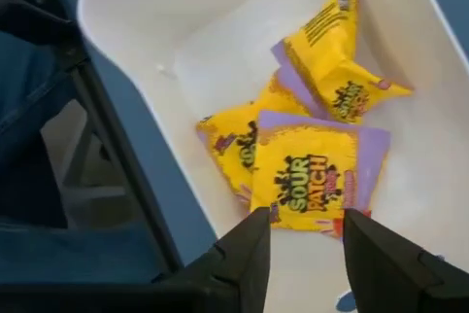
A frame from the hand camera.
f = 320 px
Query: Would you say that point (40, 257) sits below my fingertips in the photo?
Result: Yes
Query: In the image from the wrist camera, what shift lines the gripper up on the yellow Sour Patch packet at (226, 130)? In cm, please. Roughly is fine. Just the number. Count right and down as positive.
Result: (-4, -1)
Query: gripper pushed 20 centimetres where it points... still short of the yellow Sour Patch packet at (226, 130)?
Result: No
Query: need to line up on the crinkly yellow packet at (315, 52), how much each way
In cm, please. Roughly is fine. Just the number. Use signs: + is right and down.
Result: (1, -5)
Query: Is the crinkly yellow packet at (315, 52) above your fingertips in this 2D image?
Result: Yes
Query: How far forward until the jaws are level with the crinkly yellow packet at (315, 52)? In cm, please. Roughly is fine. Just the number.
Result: 9
